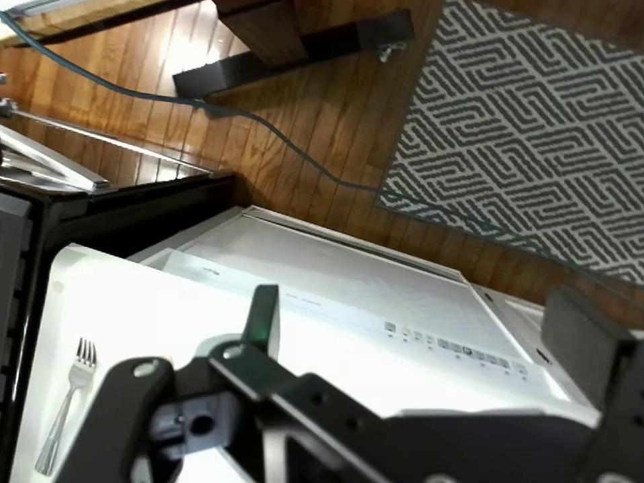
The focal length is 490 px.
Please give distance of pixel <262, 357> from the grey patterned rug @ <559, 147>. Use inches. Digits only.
52.0
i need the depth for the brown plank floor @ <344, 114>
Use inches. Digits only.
50.9
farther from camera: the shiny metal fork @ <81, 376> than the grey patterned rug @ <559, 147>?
nope
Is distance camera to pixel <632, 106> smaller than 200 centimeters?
yep
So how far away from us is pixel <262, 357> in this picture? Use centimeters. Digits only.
11.4
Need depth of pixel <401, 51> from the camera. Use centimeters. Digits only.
124.8
